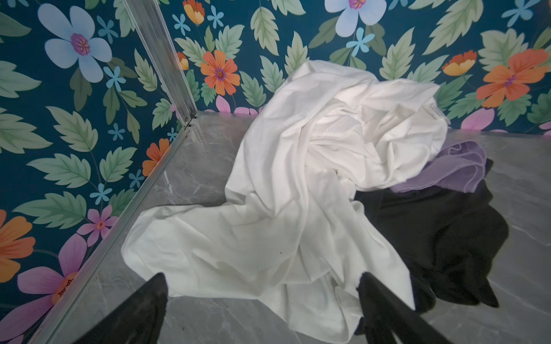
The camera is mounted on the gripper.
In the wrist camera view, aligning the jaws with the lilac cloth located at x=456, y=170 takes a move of nineteen centimetres right and one centimetre up.
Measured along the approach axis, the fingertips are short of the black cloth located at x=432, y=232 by eight centimetres.
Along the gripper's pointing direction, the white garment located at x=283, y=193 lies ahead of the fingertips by thirteen centimetres.
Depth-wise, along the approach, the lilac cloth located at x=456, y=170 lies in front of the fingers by eleven centimetres.
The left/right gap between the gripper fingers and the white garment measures two centimetres right.
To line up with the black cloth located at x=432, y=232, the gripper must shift right.
